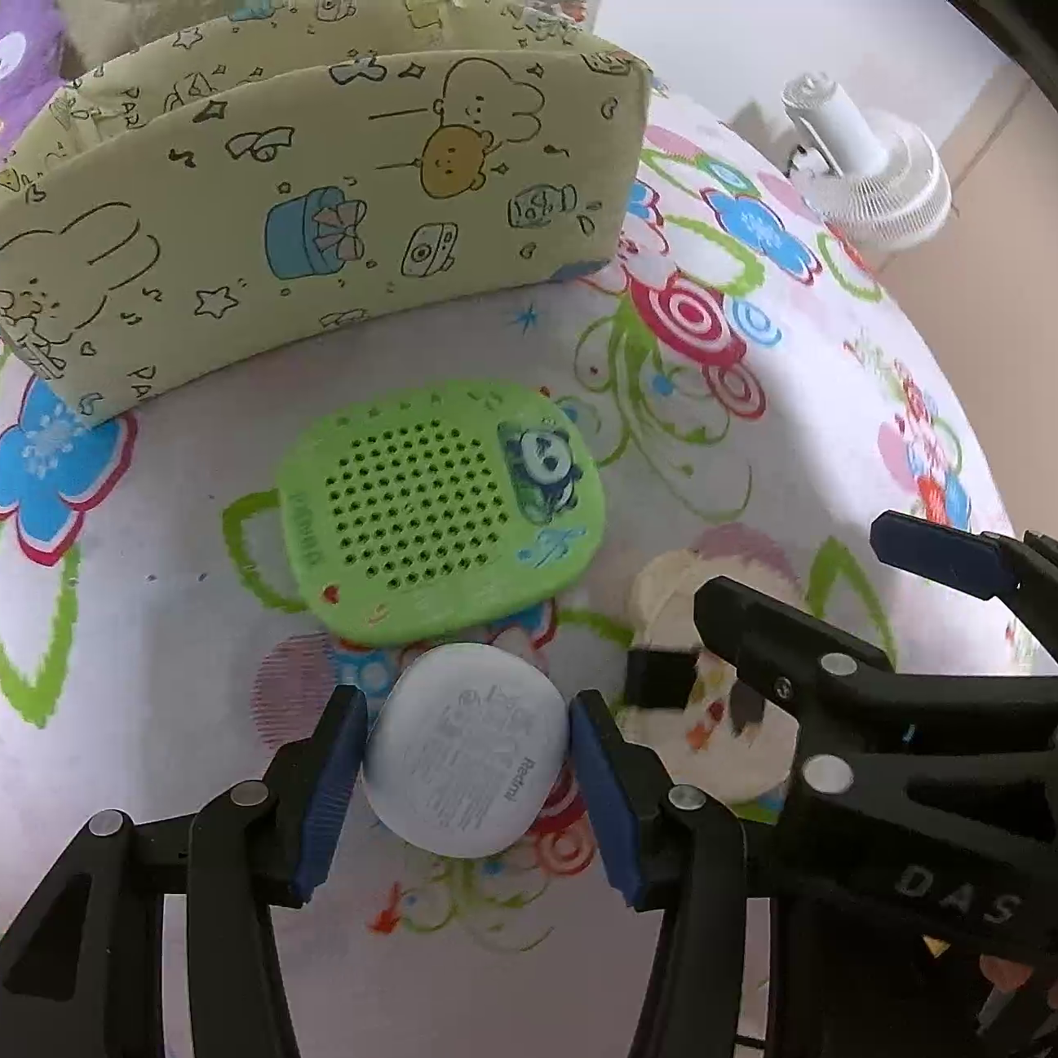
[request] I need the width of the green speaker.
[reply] approx. 9.2 centimeters
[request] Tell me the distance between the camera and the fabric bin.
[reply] approx. 10.0 centimeters
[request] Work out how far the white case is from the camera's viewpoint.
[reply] approx. 10.5 centimeters
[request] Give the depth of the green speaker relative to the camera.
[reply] approx. 13.5 centimeters
